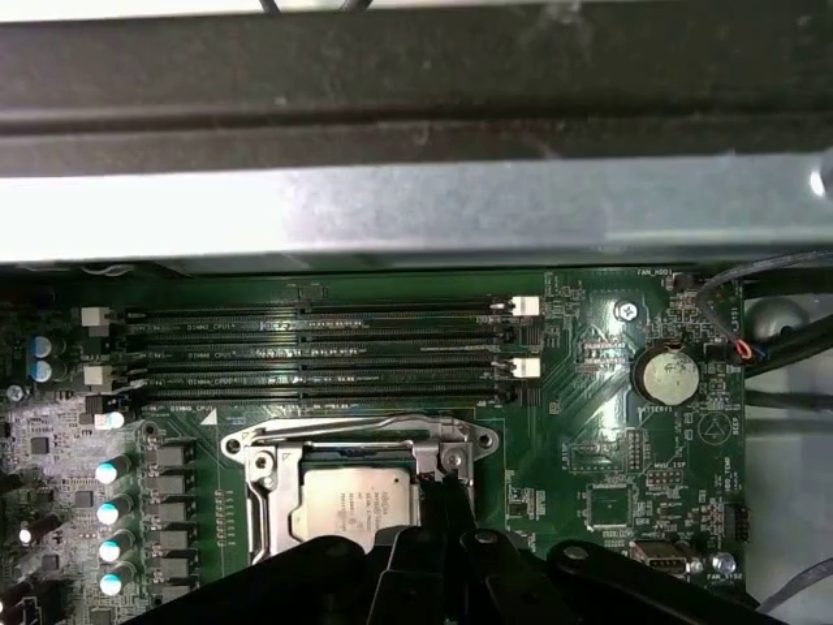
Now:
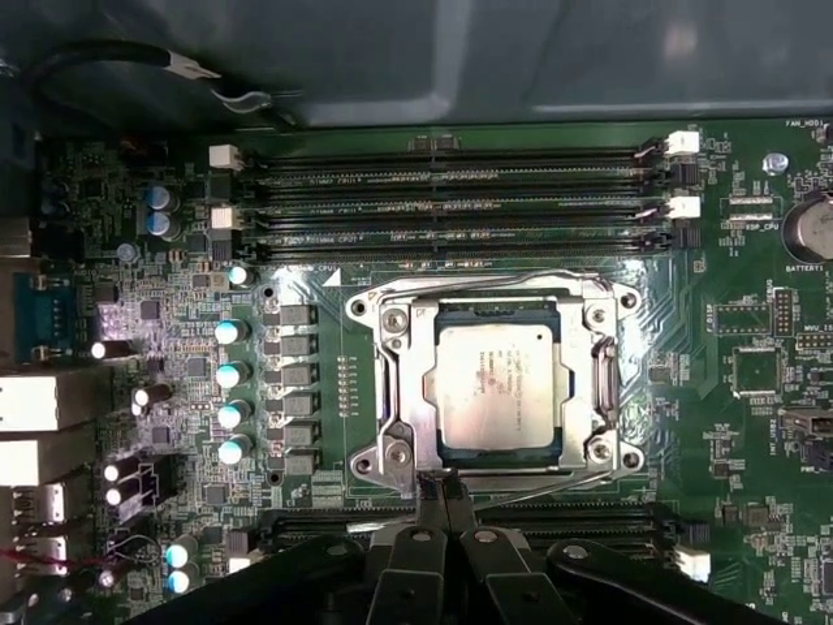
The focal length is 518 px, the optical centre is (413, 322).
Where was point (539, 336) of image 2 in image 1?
[396, 480]
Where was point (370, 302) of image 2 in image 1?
[243, 441]
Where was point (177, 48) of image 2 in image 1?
hidden
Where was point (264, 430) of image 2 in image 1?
[147, 558]
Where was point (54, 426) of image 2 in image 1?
out of view
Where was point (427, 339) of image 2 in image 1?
[292, 480]
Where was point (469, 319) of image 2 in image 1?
[332, 461]
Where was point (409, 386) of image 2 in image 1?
[276, 523]
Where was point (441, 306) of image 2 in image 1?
[306, 448]
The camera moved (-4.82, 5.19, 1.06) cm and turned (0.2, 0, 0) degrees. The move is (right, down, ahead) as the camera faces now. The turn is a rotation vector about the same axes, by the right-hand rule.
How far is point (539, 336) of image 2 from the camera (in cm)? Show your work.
In image 1: (396, 480)
Lens distortion: small
With the camera's turn undone = (396, 480) rotated by (-0.2, 0, 0) degrees = (396, 482)
Shift in y = 482 - 336 = 146 px
Pixels from centre = 482 - 322 = 160 px
Depth = (focal length * move down - pixels from centre * move ahead) / shift = (518 * 5.19 - 160 * 1.06) / 146 = (2688.42 - 169.6) / 146 = 2518.82 / 146 = 17.3 cm
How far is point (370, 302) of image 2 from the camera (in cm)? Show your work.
In image 1: (243, 441)
Lens distortion: small
With the camera's turn undone = (243, 441) rotated by (-0.2, 0, 0) degrees = (243, 443)
Shift in y = 443 - 302 = 141 px
Pixels from centre = 443 - 322 = 121 px
Depth = (focal length * move down - pixels from centre * move ahead) / shift = (518 * 5.19 - 121 * 1.06) / 141 = (2688.42 - 128.26) / 141 = 2560.16 / 141 = 18.2 cm
